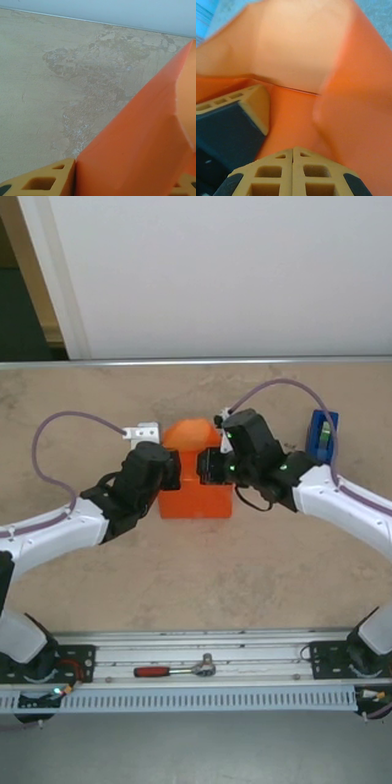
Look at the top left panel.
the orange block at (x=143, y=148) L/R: Right.
